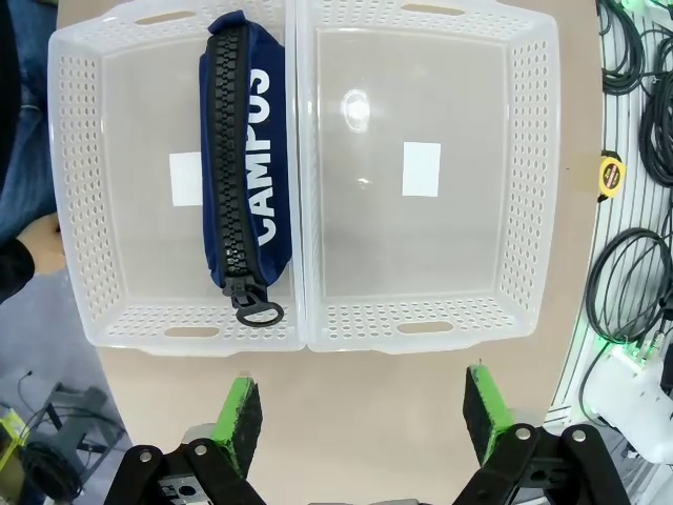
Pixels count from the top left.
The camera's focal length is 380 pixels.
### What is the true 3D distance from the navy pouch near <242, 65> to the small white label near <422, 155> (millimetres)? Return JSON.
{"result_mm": 182}

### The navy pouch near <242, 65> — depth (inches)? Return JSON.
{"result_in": 9.2}

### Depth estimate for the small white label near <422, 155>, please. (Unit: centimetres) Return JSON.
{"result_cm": 33.8}

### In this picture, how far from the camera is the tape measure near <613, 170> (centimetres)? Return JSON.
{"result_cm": 45.9}

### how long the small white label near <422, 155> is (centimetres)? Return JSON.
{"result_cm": 4.9}

